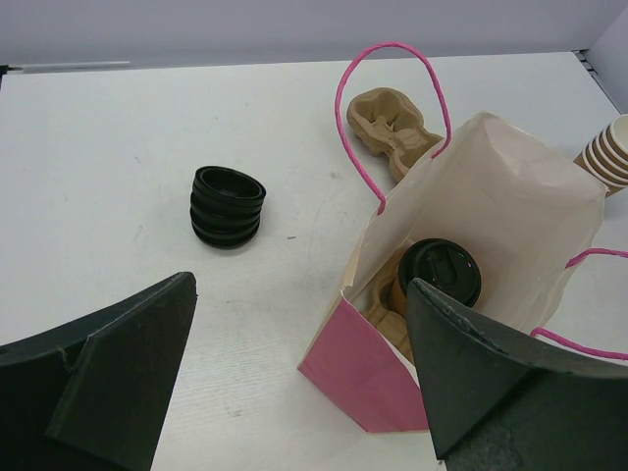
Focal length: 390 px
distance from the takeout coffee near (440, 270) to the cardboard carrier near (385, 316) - 3.7 inches
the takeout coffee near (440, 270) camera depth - 15.8 inches
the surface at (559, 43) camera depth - 33.0 inches
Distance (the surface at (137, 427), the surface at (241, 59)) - 27.8 inches
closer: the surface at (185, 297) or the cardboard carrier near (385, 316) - the surface at (185, 297)
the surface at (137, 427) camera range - 4.0 inches
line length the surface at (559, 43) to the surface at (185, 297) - 40.2 inches
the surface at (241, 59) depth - 27.4 inches
